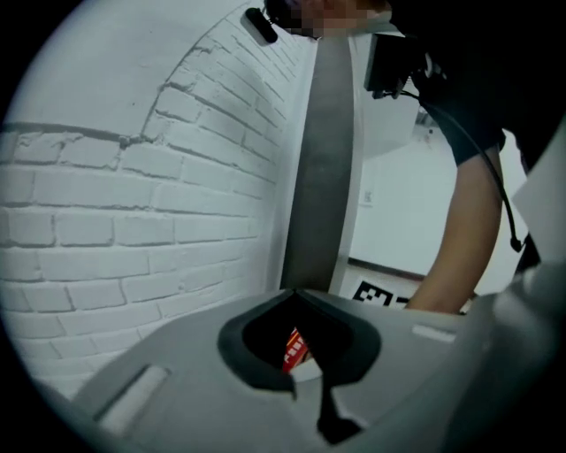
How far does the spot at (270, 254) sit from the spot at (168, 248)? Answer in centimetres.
32.7 cm.

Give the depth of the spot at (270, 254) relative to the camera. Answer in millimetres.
481 mm.

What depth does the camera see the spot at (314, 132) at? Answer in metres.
0.440 m.

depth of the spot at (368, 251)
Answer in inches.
88.5 in.

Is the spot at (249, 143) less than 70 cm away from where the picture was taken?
Yes.

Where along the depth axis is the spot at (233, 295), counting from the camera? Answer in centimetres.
36.4 cm.

